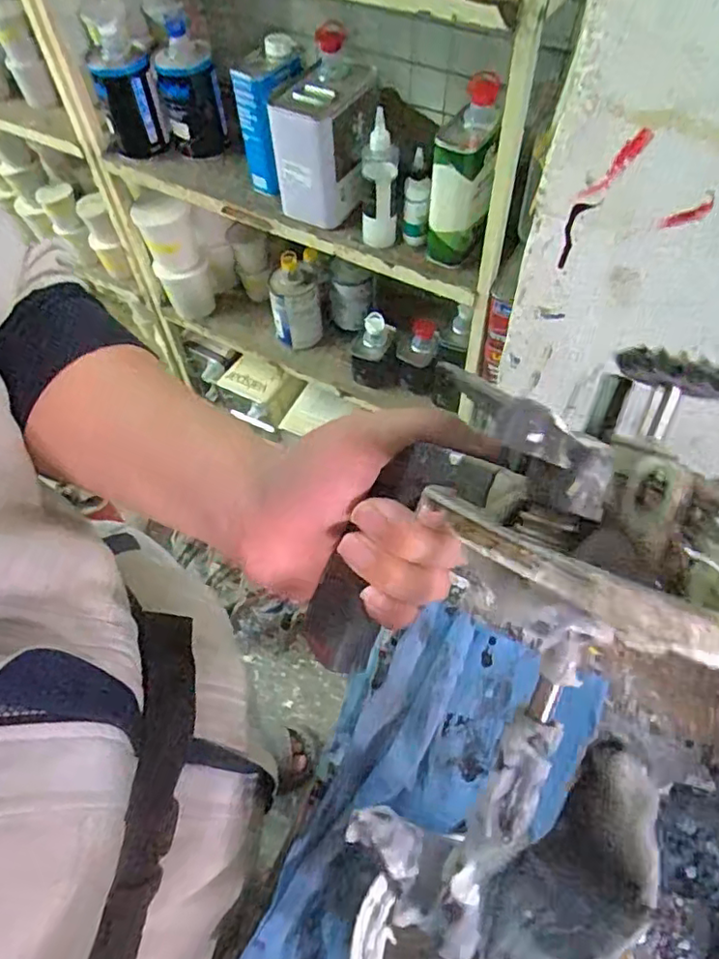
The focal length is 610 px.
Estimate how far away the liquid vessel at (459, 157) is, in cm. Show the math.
Edges: (476, 73), (449, 267)
True size ≈ 26.3 cm
Size in the image = √((476 - 449)² + (267 - 73)²) = 196 px
Depth = focal length · true size / size in the image = 610 · 26.3 / 196 = 81.9 cm
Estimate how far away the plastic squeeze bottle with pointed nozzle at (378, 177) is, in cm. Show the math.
Edges: (380, 105), (380, 250)
True size ≈ 19.9 cm
Size in the image = 250 - 105 = 145 px
Depth = focal length · true size / size in the image = 610 · 19.9 / 145 = 83.7 cm
